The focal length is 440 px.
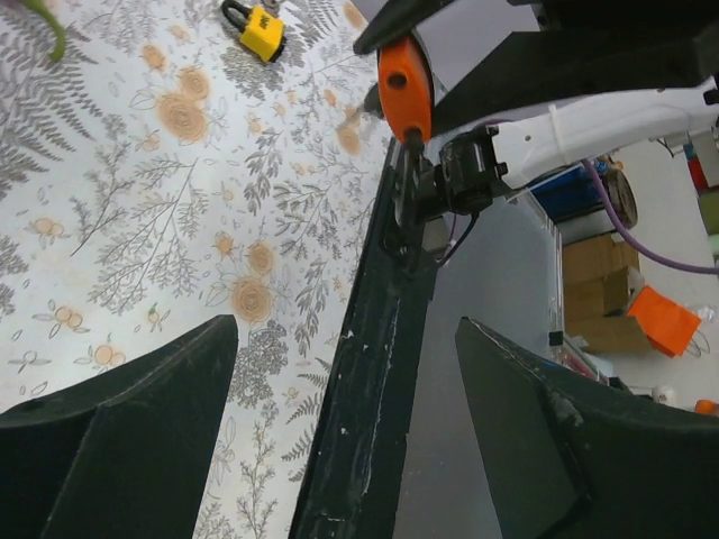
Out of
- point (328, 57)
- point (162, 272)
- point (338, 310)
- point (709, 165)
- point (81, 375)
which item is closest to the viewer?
point (81, 375)

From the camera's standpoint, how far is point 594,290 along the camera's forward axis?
6.898 ft

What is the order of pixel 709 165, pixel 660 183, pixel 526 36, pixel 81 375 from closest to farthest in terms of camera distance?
pixel 526 36
pixel 81 375
pixel 709 165
pixel 660 183

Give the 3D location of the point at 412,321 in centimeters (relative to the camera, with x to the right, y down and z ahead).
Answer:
(7.8, 6.0, 55.2)

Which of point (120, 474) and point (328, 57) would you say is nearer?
point (120, 474)

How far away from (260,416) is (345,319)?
14.4cm

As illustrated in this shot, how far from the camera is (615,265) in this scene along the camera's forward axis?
213.6 cm

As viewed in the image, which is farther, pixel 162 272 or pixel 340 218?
pixel 340 218

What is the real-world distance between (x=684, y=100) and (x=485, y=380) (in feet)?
1.387

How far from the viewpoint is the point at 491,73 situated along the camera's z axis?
0.212 metres

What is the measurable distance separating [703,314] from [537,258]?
1679 millimetres

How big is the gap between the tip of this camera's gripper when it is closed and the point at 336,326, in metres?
0.311

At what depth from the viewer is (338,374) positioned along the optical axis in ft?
1.476

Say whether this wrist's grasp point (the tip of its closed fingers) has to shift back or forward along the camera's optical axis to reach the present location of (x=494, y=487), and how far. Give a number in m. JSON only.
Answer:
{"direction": "back", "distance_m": 0.039}

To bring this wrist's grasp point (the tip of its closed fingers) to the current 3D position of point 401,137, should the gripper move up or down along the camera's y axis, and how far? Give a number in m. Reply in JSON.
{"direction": "up", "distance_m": 0.081}

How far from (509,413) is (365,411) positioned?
0.378 m

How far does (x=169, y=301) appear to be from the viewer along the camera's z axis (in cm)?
33.9

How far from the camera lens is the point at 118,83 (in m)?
0.350

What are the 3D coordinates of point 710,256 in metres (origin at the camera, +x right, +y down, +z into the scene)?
(1.772, -0.084, 2.143)

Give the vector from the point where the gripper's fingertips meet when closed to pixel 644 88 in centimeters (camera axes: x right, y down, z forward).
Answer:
(11.8, -9.2, 2.4)

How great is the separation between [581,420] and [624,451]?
0.43 inches

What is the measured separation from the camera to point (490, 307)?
0.716 m

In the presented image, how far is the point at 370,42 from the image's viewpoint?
190 mm

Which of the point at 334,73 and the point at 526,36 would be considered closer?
the point at 526,36

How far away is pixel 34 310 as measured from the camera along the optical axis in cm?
27.5

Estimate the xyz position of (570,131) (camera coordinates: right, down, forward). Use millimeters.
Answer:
(225, -146, 449)

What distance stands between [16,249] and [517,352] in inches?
12.03
